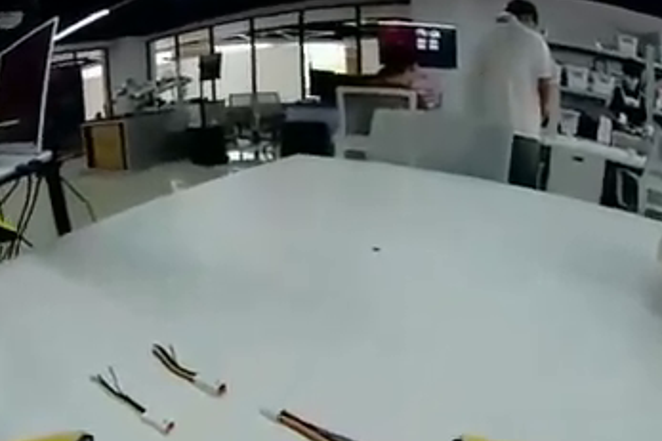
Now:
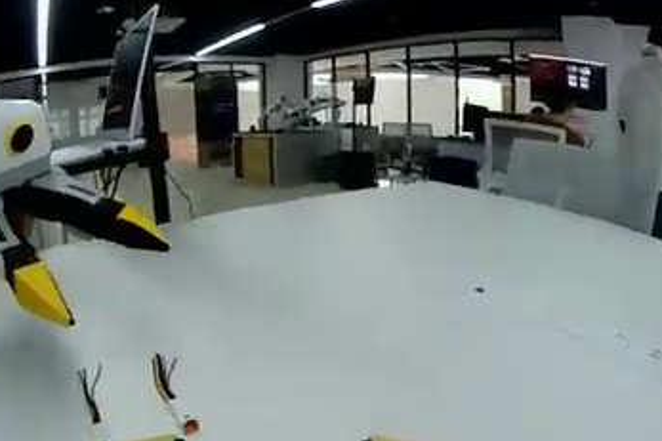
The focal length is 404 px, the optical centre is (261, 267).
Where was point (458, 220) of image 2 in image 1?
[337, 190]
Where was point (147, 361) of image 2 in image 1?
[149, 353]
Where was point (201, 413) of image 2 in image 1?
[220, 380]
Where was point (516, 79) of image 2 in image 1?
[361, 41]
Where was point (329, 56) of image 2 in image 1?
[172, 34]
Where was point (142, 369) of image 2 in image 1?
[148, 361]
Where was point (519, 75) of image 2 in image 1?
[365, 37]
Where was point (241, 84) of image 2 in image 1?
[85, 72]
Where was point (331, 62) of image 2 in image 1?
[174, 39]
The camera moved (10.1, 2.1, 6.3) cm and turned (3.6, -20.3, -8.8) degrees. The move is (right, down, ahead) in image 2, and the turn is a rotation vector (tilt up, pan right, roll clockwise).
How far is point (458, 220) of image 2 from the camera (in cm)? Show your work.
Match in image 1: (337, 190)
Lens distortion: too large to triangulate
Depth by eye ≈ 66.3 cm
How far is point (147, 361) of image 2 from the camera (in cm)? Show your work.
Match in image 1: (149, 353)
Lens distortion: small
Corrected for the turn = (149, 353) rotated by (-3.6, 20.3, 8.8) degrees = (281, 369)
Shift in x = 281 − 147 = 134 px
Pixels from centre = 281 − 261 = 20 px
Depth = (focal length × move right − pixels from centre × move ahead) / shift = (404 × 10.1 − 20 × 6.3) / 134 = (4080.4 − 126) / 134 = 3954.4 / 134 = 29.5 cm
